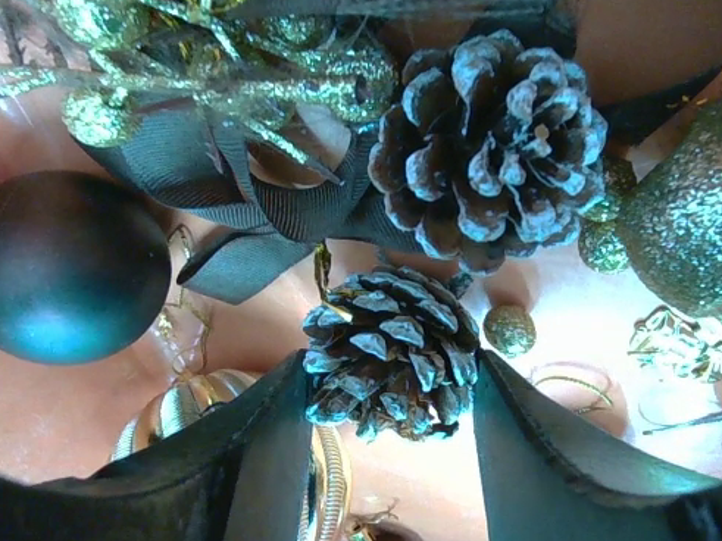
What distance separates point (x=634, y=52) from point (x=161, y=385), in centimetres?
They're about 18.8 cm apart.
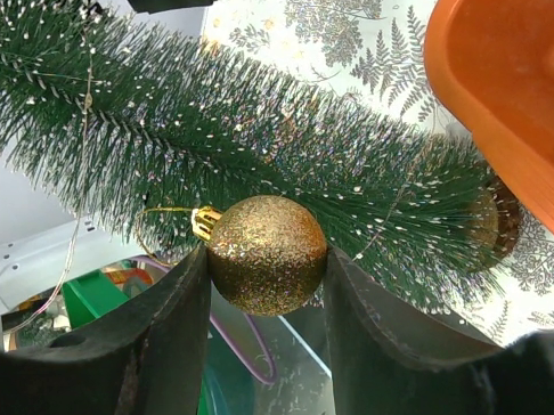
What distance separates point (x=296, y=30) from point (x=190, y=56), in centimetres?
They're about 38.1 cm apart.
